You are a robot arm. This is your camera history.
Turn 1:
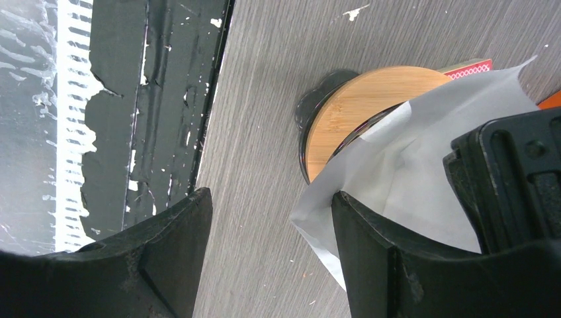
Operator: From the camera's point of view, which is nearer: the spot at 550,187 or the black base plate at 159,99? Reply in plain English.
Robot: The spot at 550,187 is closer to the camera.
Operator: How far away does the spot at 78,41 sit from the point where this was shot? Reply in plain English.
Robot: The camera is 0.236 meters from the spot at 78,41.
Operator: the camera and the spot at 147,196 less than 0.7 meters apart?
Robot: Yes
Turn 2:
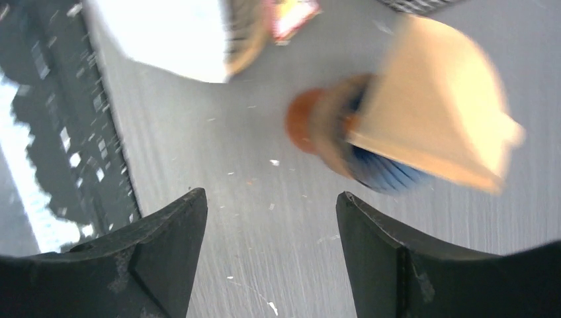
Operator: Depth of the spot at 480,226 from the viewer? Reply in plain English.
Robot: 0.487 meters.
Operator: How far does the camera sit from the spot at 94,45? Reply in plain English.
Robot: 0.341 meters or so.
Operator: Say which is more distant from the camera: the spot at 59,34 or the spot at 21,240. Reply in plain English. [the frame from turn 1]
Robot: The spot at 21,240 is further.
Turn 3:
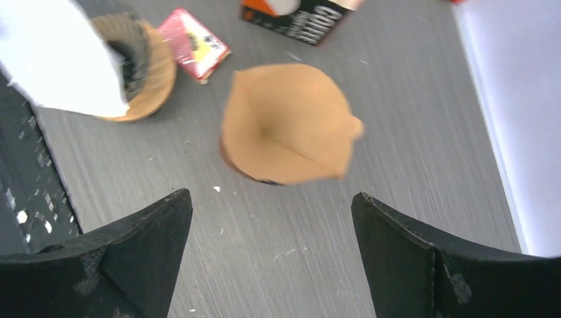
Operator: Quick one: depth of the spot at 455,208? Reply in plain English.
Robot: I'd estimate 0.525 meters.
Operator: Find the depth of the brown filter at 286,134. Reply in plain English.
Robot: Roughly 0.255 meters from the viewpoint.
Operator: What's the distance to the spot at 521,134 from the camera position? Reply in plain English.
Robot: Its depth is about 0.515 meters.
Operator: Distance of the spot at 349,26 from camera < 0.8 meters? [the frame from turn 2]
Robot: Yes
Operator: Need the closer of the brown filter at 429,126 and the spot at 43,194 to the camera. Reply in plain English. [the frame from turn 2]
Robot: The brown filter at 429,126, I think.
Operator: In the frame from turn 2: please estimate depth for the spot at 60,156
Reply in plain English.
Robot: About 0.354 meters.
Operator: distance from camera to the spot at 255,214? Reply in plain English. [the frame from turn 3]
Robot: The depth is 0.446 meters.
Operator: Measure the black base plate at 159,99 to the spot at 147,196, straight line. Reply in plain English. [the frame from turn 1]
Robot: About 0.103 meters.
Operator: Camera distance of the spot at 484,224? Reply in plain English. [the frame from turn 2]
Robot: Roughly 0.488 meters.
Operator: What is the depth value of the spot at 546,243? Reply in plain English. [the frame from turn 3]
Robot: Roughly 0.541 meters.
